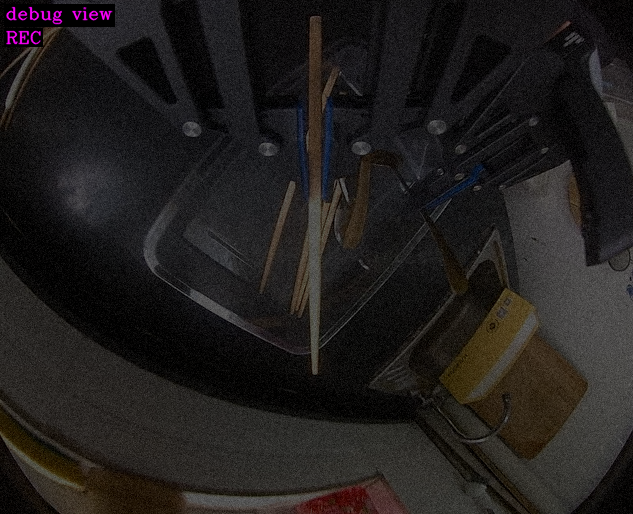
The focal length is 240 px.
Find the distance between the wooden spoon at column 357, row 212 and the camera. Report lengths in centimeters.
24.1 cm
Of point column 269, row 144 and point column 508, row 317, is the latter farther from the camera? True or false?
true
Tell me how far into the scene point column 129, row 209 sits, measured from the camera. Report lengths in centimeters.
17.7 cm
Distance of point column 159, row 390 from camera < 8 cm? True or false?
false
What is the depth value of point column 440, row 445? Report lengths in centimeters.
46.1 cm
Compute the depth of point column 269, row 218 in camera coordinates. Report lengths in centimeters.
22.9 cm
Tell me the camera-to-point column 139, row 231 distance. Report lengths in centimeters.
18.7 cm
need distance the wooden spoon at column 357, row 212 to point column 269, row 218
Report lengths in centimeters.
8.8 cm
